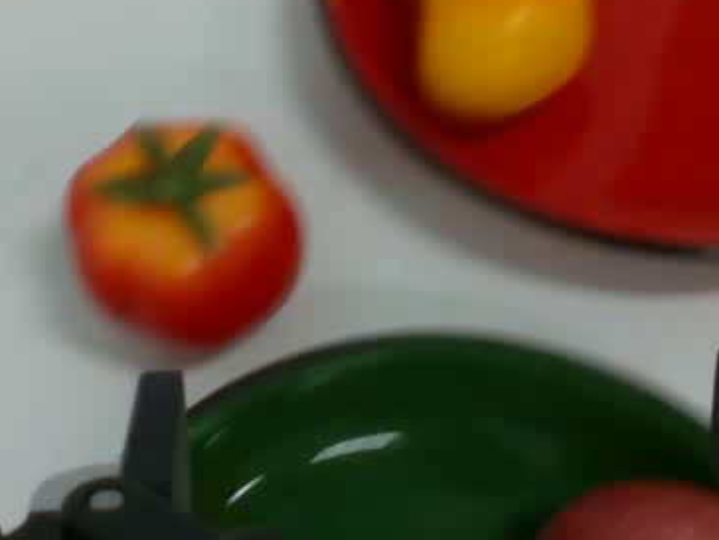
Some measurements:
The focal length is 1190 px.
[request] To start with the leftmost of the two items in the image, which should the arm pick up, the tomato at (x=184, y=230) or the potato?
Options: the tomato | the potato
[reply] the tomato
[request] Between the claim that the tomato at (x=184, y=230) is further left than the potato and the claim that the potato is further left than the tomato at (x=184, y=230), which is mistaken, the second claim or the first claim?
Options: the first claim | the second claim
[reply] the second claim
